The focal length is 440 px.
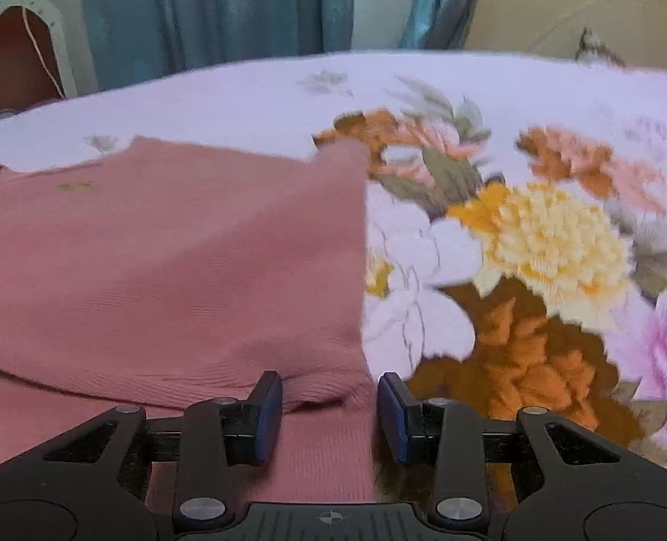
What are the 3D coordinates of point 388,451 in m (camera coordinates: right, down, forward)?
(0.017, 0.055, 0.124)

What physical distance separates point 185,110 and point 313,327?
0.302 meters

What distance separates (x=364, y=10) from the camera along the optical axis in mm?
1138

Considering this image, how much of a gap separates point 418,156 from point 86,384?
0.849ft

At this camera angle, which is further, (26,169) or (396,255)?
(26,169)

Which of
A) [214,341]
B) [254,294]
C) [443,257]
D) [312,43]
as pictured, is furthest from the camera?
[312,43]

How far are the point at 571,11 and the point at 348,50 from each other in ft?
2.442

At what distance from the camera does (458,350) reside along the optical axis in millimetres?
180

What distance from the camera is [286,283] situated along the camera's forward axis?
0.202 metres

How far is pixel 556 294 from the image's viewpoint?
20.0 centimetres

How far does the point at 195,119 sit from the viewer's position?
0.365 metres

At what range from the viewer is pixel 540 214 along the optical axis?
0.249 metres

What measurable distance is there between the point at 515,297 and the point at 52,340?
8.82 inches

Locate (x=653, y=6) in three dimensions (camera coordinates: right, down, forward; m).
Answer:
(1.090, -0.911, 0.980)

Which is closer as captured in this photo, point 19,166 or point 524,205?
point 524,205

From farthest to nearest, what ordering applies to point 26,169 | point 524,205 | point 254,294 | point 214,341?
point 26,169
point 524,205
point 254,294
point 214,341

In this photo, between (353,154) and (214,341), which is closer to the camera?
(214,341)

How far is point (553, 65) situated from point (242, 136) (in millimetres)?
440

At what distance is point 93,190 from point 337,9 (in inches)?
40.37

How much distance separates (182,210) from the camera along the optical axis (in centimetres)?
25.1

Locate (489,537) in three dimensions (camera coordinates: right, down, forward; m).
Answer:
(0.023, 0.039, 0.052)

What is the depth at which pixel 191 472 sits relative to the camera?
0.219 ft

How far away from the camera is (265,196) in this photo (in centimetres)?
25.1
